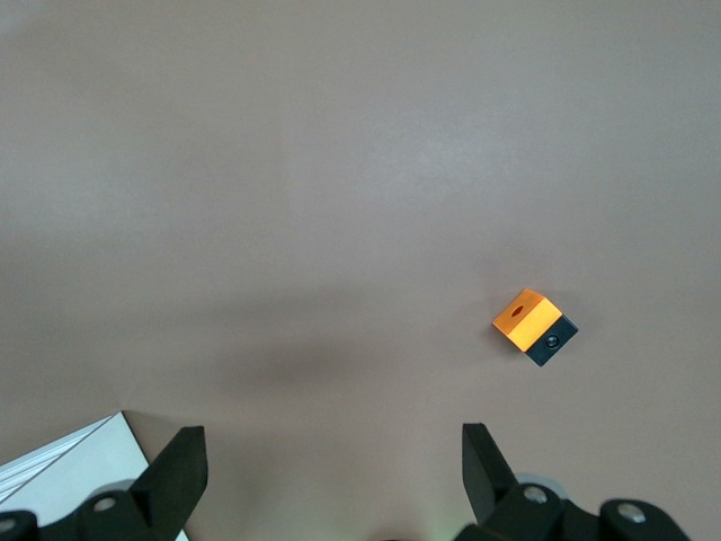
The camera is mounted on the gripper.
The distance from the cabinet at column 56, row 479 to the orange square block at column 534, row 325 is 62 cm.
The estimated distance from pixel column 323, row 381 to pixel column 543, row 500 is 58 cm.
The z-distance from the camera to the orange square block at column 534, row 325 is 57 cm.
